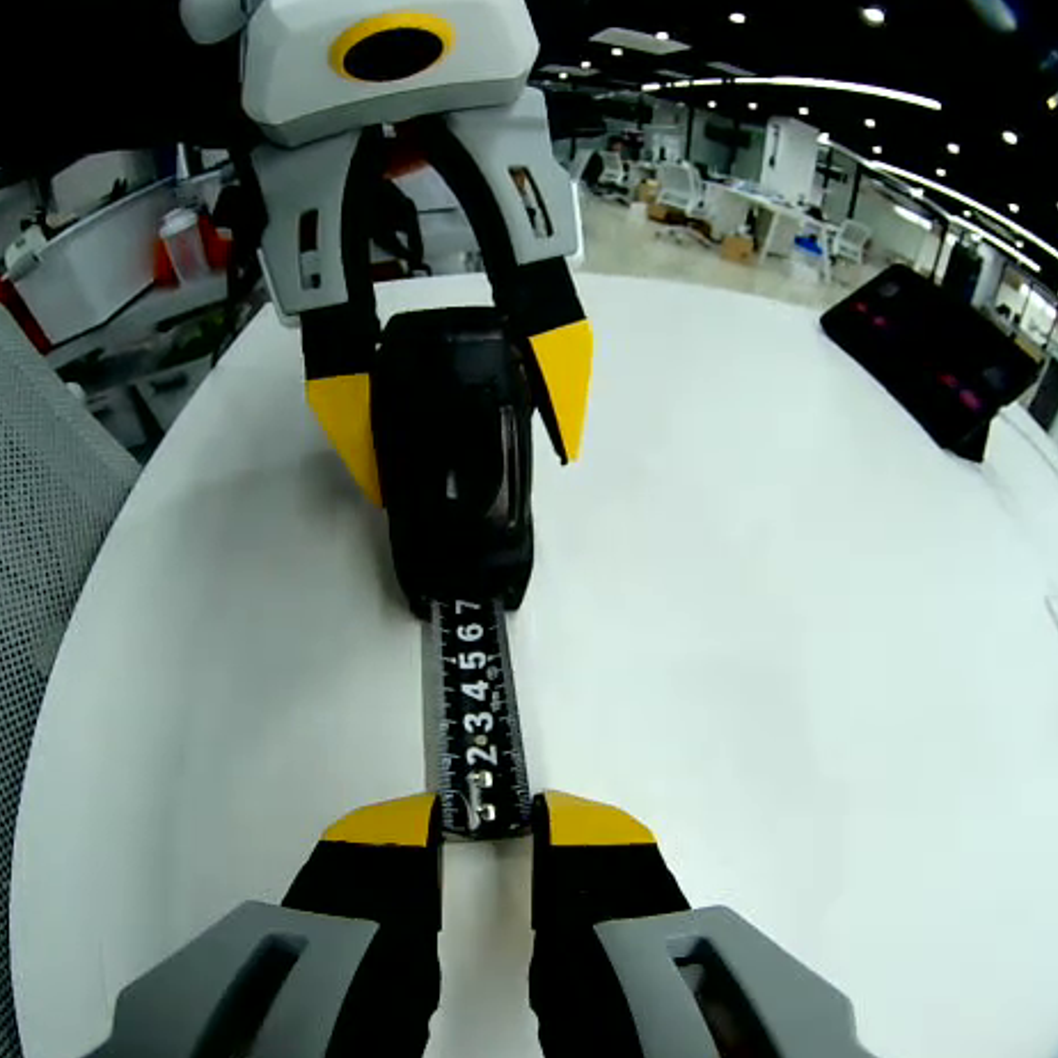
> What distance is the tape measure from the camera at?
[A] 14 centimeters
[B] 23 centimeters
A
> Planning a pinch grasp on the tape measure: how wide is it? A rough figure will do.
2 centimeters.
